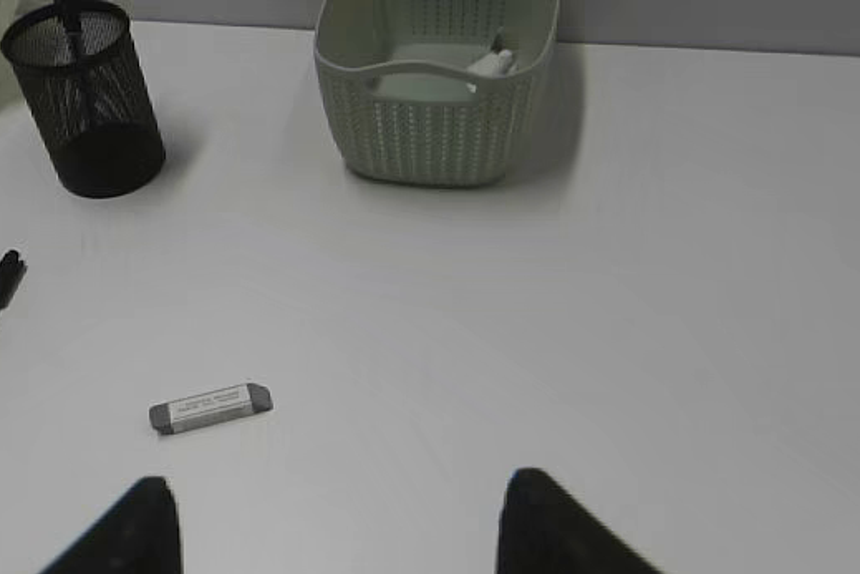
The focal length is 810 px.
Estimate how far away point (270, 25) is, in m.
0.690
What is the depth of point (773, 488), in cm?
39.0
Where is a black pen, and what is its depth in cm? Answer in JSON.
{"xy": [9, 272], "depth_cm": 51.6}
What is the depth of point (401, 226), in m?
0.528
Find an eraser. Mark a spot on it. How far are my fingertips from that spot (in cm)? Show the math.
Where the fingertips would meet: pixel (342, 538), depth ≈ 12.1 cm
Eraser: pixel (249, 398), depth ≈ 43.5 cm
Forward = object depth − fingertip depth = 43.5 − 12.1 = 31.4 cm
Right of the fingertips ≈ -5.3 cm
Down from the fingertips ≈ -0.9 cm
Total distance = √(forward² + right² + down²) = √(31.4² + (-5.3)² + (-0.9)²) = 31.9 cm
